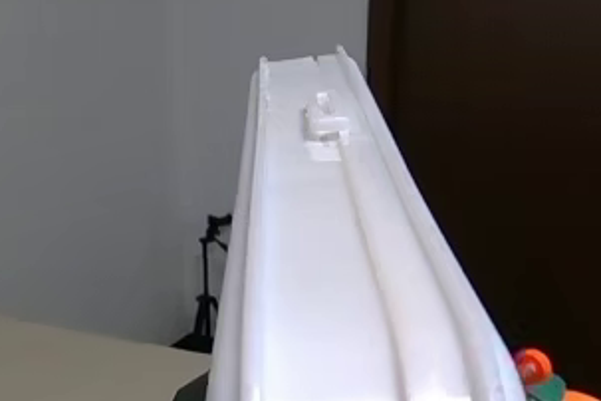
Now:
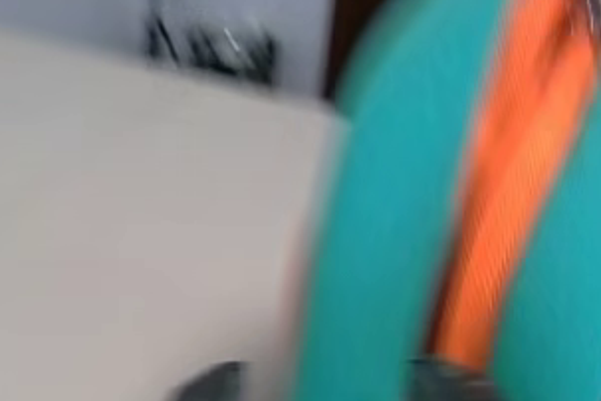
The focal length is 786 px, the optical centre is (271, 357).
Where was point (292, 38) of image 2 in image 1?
hidden
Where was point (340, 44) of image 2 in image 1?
hidden
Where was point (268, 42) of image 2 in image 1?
hidden
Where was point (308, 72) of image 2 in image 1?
hidden
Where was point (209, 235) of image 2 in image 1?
out of view
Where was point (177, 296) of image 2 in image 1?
out of view
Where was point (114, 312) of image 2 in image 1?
out of view
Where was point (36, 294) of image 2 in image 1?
out of view
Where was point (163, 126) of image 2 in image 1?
out of view
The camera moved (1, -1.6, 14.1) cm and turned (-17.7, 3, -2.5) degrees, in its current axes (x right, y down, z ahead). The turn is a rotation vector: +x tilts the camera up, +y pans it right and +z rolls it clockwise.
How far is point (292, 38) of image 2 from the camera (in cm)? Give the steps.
In image 1: hidden, so can't triangulate
Depth ~ 206.0 cm
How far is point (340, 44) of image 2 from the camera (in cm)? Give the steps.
In image 1: hidden, so can't triangulate
Depth ~ 202.7 cm
